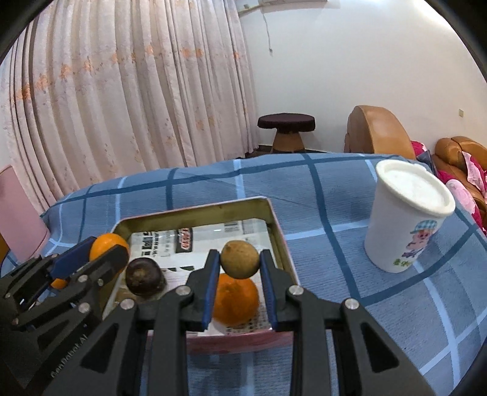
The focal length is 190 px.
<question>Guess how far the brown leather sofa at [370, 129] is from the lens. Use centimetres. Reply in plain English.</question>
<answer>Its depth is about 79.2 cm.</answer>
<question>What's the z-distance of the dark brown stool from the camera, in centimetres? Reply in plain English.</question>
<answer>About 180.9 cm.</answer>
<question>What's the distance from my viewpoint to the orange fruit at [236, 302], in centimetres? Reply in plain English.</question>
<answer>The camera is 12.6 cm from the orange fruit at [236, 302].</answer>
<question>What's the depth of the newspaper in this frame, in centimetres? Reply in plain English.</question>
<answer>Its depth is about 21.8 cm.</answer>
